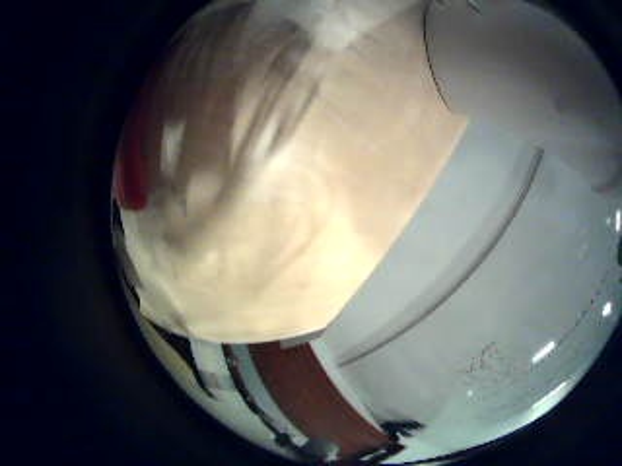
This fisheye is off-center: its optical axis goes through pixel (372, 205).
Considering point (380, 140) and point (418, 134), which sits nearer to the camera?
point (380, 140)

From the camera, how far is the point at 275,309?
15.8 centimetres

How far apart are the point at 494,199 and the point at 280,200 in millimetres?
665

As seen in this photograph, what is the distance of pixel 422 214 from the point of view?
0.657 m

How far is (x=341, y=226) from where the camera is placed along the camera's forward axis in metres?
0.147

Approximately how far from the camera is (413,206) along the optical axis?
0.696 ft

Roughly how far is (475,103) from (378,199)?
13.9 centimetres

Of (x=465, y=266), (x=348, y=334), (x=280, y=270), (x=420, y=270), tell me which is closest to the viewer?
(x=280, y=270)

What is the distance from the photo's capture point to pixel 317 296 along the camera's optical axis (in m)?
0.199

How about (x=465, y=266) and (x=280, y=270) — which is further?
(x=465, y=266)

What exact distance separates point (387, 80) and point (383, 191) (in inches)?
4.12

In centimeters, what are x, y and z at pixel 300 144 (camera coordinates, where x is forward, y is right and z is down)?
(8.5, -4.7, -4.0)

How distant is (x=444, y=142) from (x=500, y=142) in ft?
1.845

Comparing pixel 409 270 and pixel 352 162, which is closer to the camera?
pixel 352 162

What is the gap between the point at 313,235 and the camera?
5.23 inches

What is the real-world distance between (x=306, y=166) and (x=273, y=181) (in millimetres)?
25

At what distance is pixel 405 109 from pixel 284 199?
12.5 cm

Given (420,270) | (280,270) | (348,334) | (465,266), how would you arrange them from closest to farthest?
(280,270) → (465,266) → (420,270) → (348,334)

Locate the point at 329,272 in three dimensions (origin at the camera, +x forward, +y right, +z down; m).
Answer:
(0.181, -0.059, 0.091)

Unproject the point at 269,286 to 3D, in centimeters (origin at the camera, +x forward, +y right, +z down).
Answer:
(13.0, -11.9, 9.3)

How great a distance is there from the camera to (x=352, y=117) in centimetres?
9.4

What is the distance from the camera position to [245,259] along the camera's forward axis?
9.9 centimetres

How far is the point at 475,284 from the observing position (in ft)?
1.522
